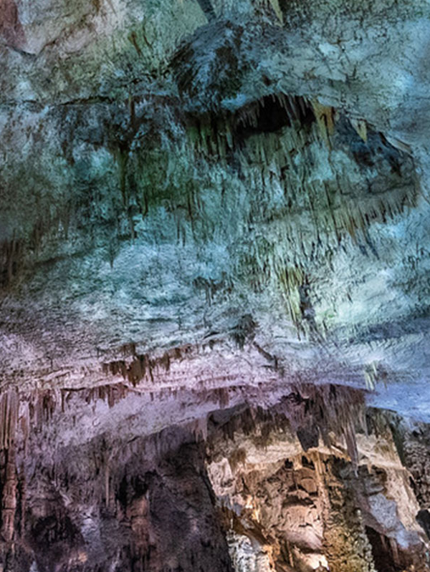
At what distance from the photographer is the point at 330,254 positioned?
8385 mm

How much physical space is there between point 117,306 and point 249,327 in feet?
5.99

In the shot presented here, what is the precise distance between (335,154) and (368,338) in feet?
11.8

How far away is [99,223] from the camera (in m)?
7.69

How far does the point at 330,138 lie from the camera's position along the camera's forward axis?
7260 mm

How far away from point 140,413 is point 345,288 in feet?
17.5

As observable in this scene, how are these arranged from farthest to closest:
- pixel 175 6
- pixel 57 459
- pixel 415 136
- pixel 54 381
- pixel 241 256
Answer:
1. pixel 57 459
2. pixel 54 381
3. pixel 241 256
4. pixel 415 136
5. pixel 175 6

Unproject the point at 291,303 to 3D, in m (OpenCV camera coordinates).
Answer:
(0.93, 0.21, 9.16)

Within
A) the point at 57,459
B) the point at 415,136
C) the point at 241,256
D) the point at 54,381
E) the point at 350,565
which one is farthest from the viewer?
the point at 350,565

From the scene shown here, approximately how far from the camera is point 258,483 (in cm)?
2066

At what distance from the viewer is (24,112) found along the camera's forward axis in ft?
21.2

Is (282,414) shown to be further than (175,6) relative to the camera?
Yes

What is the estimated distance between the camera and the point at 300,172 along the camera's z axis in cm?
751

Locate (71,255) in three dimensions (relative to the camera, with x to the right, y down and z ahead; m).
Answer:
(-1.57, -0.34, 8.02)

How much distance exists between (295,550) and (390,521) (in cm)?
307

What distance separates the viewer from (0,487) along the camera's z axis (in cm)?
1271

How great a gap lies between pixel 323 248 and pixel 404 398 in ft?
17.1

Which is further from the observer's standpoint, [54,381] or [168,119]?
[54,381]

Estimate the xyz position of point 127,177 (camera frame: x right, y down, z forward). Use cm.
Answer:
(-87, -109, 730)

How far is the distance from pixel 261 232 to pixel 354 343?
9.93 ft

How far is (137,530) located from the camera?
14.9 meters

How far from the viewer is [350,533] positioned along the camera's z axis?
21.2 metres

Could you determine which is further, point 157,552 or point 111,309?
point 157,552
